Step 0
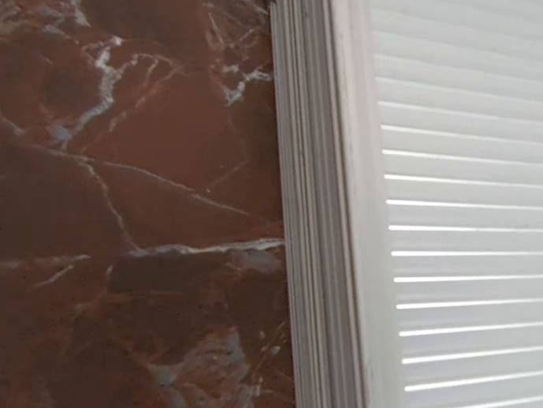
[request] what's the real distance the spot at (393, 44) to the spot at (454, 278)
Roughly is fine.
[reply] The vector from the spot at (393, 44) to the spot at (454, 278) has a length of 5 cm.
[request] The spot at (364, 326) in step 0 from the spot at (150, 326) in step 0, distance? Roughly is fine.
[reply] Between the spot at (364, 326) in step 0 and the spot at (150, 326) in step 0, the distance is 7 cm.
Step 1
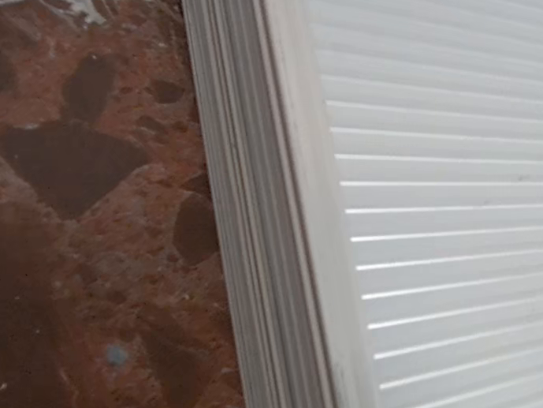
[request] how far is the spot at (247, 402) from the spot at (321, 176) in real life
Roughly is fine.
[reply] As the crow flies, the spot at (321, 176) to the spot at (247, 402) is 6 cm.
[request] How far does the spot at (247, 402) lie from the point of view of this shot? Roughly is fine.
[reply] From the lens, the spot at (247, 402) is about 13 cm away.
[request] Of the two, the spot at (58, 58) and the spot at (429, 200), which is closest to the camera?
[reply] Of the spot at (429, 200) and the spot at (58, 58), the one nearer the lens is the spot at (429, 200).
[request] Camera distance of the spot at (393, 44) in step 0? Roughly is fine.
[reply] In camera coordinates, the spot at (393, 44) in step 0 has a depth of 12 cm.
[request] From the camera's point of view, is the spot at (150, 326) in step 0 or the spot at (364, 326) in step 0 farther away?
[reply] Checking the spot at (364, 326) in step 0 against the spot at (150, 326) in step 0, the farther from the camera turns out to be the spot at (150, 326) in step 0.
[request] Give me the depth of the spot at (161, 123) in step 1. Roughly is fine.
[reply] The spot at (161, 123) in step 1 sits 16 cm from the camera.
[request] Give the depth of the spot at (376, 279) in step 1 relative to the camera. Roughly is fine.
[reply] Looking through the camera, the spot at (376, 279) in step 1 is about 10 cm away.
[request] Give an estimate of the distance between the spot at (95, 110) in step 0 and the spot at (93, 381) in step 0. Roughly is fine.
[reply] Between the spot at (95, 110) in step 0 and the spot at (93, 381) in step 0, the distance is 7 cm.
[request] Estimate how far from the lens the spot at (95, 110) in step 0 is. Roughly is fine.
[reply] Looking through the camera, the spot at (95, 110) in step 0 is about 17 cm away.
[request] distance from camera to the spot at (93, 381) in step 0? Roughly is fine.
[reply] Looking through the camera, the spot at (93, 381) in step 0 is about 15 cm away.
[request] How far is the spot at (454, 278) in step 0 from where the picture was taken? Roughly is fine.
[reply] The distance from the camera to the spot at (454, 278) in step 0 is 10 cm.
